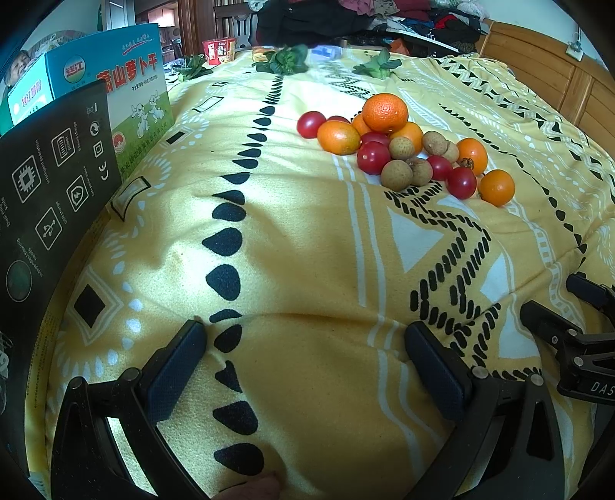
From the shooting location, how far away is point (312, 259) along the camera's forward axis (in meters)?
0.108

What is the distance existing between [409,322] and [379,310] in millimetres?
16

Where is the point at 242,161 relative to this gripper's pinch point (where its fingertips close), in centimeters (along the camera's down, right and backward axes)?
(-10.3, -4.6, -2.6)

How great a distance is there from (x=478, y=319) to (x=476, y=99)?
0.690m

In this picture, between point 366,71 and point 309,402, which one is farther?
point 366,71

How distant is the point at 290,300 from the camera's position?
9.4cm

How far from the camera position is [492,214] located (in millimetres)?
142

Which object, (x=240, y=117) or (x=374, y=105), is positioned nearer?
(x=374, y=105)

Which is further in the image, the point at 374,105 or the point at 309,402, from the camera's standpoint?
the point at 374,105

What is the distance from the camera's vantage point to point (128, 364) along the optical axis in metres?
0.073

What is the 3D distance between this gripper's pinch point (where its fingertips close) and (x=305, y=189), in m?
0.074

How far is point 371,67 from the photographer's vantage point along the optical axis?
43.3 cm

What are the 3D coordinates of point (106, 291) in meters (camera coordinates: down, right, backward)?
(0.018, -0.105, -0.089)

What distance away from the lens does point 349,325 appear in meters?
0.092

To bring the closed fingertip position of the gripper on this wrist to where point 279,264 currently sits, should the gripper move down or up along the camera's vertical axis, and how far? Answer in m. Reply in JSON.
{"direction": "up", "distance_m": 0.031}

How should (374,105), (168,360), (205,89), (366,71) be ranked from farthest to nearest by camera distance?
(366,71), (205,89), (374,105), (168,360)

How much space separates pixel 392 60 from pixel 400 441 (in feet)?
2.237

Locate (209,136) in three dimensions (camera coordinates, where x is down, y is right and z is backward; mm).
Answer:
(-110, -90, -185)

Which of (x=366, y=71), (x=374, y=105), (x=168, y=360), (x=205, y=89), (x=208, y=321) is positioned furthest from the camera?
(x=366, y=71)

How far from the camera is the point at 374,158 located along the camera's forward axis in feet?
0.543

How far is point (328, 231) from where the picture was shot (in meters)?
0.118

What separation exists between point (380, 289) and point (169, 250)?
99mm

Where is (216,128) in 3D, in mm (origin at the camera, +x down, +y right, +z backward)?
(-124, -88, -193)

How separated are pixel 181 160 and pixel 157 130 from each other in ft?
0.362

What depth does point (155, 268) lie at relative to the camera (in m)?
0.096

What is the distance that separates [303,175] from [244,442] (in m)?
0.151

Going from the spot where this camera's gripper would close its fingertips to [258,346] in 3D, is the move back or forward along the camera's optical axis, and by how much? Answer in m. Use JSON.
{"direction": "back", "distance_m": 0.047}
